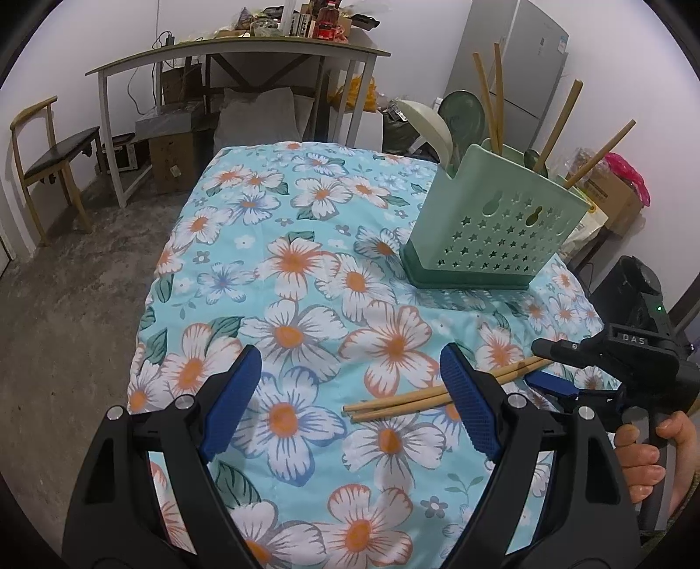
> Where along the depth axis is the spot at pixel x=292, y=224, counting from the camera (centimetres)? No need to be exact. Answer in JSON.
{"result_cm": 25}
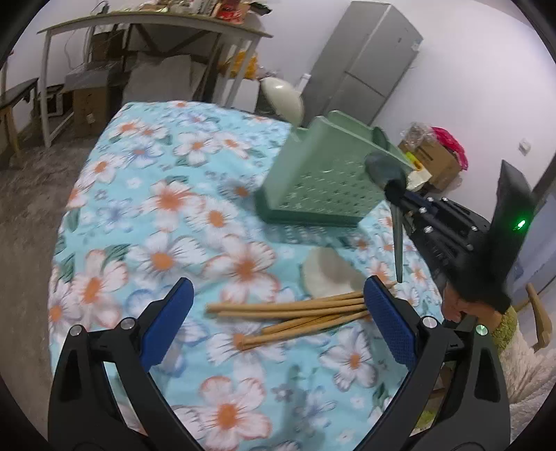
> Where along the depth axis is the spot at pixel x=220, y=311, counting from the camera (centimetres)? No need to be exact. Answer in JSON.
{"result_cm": 16}
